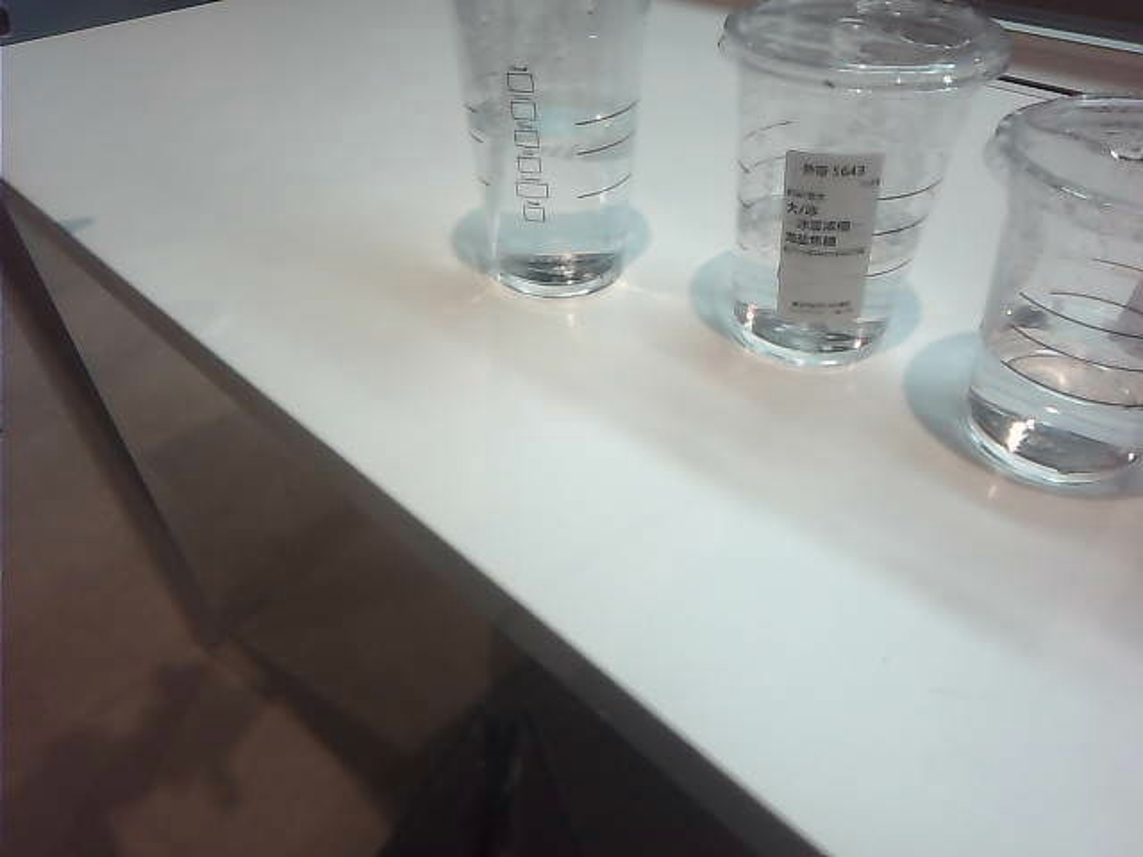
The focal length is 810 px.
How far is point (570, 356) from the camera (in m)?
0.34
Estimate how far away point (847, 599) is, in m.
0.24
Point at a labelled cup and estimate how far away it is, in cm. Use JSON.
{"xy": [549, 66], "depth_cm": 31.6}
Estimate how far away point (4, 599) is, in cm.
119.5
